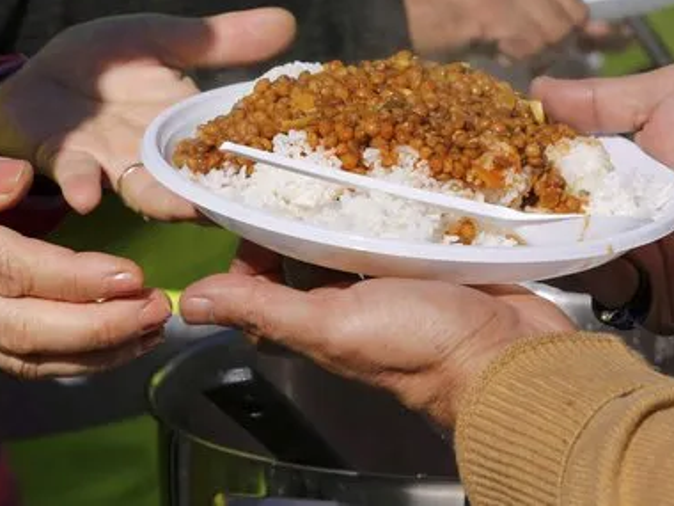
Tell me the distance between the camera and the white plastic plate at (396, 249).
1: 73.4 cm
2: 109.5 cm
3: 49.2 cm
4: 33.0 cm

2

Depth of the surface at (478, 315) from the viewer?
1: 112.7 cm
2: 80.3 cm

1

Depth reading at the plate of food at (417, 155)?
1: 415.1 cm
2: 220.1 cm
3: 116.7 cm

3

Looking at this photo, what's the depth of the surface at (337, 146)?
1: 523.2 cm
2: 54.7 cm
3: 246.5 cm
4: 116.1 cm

4

